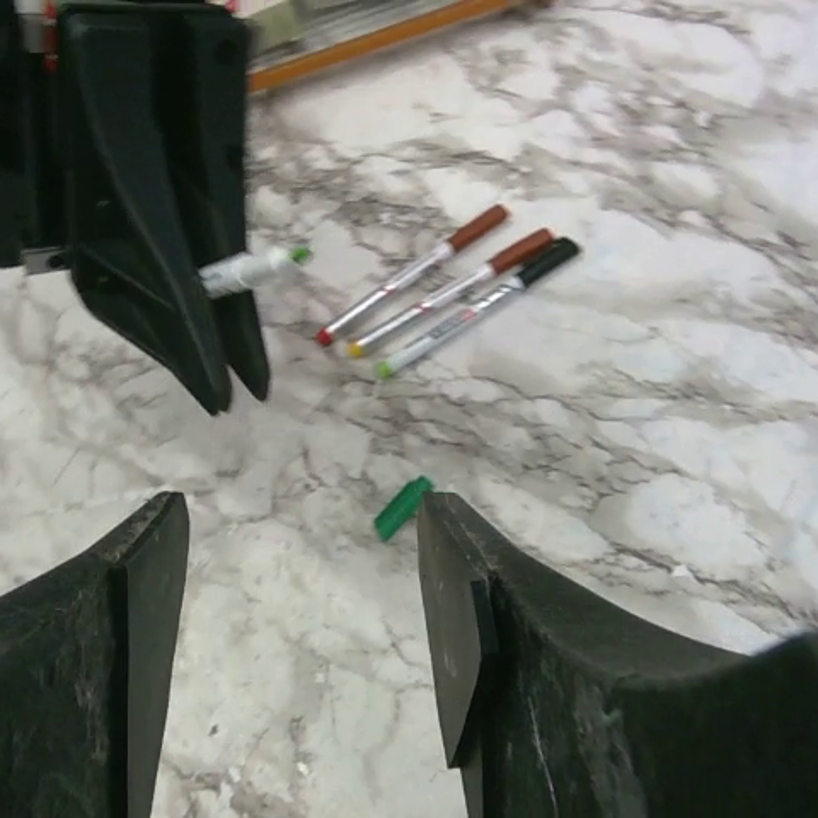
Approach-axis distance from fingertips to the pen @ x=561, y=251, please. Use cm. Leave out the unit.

27.2

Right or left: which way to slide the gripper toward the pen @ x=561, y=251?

right

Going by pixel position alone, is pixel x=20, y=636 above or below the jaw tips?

below

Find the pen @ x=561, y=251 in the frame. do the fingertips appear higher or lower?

lower

